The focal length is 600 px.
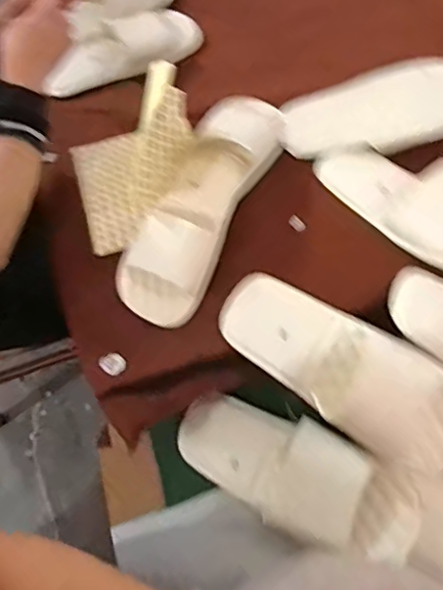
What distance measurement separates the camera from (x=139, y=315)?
0.706 m

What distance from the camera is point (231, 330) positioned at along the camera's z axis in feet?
2.247

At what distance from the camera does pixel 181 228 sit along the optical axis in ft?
2.329

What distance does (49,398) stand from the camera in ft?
4.926

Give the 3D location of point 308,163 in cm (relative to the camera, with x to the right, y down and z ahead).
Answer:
(11.2, -16.9, 76.5)

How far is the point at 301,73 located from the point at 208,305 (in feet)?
1.589

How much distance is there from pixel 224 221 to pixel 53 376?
0.892 metres

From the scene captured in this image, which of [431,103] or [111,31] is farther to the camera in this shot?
[111,31]

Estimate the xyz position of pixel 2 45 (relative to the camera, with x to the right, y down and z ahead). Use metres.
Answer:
(-0.263, -0.297, 0.681)

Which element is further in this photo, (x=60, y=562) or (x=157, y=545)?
(x=157, y=545)

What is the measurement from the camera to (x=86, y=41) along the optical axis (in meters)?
0.843

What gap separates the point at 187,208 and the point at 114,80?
266 millimetres

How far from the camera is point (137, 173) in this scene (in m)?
0.772

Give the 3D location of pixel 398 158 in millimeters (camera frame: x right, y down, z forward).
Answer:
(221, -171, 743)

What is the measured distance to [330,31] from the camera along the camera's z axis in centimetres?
94.2

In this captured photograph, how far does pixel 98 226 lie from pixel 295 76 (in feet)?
1.488

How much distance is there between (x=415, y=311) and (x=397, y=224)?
0.358 feet

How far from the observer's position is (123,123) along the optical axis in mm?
857

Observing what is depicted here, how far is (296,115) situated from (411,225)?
20.5cm

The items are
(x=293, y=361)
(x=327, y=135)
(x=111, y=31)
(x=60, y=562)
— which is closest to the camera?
(x=60, y=562)

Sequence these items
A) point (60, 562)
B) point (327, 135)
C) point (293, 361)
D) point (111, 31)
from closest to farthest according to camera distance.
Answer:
point (60, 562)
point (293, 361)
point (327, 135)
point (111, 31)

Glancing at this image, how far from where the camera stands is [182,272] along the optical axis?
70.3cm
